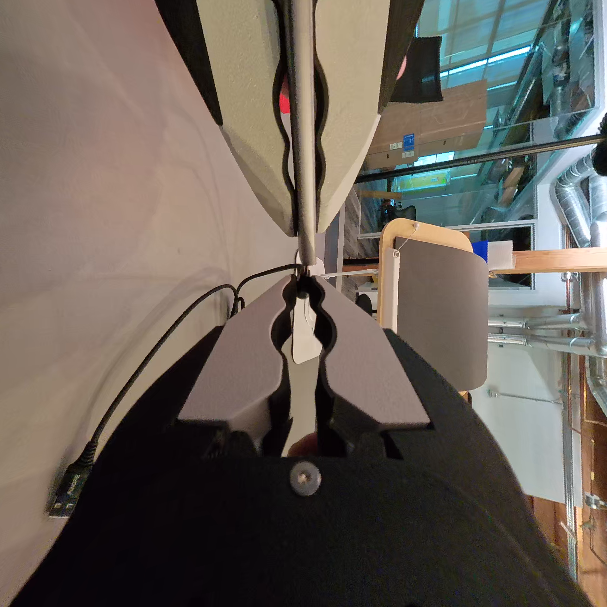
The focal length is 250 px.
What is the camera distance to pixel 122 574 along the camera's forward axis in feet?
0.126

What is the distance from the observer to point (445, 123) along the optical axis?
315.7 centimetres

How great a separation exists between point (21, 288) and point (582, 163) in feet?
13.686

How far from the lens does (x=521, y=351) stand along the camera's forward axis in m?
3.858

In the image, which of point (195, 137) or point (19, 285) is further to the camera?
point (195, 137)

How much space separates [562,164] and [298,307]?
4.318 meters

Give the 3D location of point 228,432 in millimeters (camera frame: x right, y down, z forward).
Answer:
(-18, 32, 62)

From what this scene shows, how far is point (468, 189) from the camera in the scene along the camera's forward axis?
4.932 meters

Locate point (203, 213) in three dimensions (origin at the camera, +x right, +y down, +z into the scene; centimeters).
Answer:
(-10.6, -9.5, 26.9)

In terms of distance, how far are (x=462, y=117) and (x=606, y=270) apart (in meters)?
2.272

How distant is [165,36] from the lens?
0.224m

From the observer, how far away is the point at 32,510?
0.150m

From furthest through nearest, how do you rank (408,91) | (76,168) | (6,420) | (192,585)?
(408,91), (76,168), (6,420), (192,585)

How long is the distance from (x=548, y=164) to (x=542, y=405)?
129.65 inches

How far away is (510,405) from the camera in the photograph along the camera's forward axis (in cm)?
385.7

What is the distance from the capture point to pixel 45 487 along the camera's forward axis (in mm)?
156

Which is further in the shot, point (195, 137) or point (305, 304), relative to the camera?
point (305, 304)

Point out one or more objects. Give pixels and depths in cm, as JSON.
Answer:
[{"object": "usb-c plug", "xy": [301, 289], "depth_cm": 13.7}]
